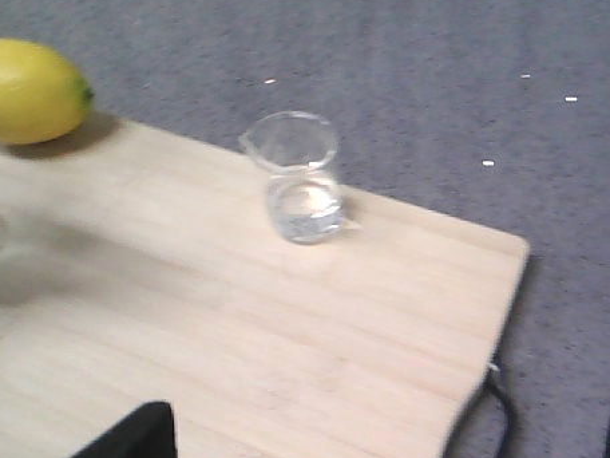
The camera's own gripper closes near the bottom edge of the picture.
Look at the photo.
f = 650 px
(1) Where is the lemon at (28, 94) vertically relative to where my hand is pointing, in the wrist camera image? Use metres.
Solution: up by 0.029
(2) How far forward is the lemon at (28, 94), measured from the fingertips along where the gripper points? Use metres. Digits only.
Solution: 0.307
(3) Is the lemon at (28, 94) left or right of the robot hand?
Solution: left
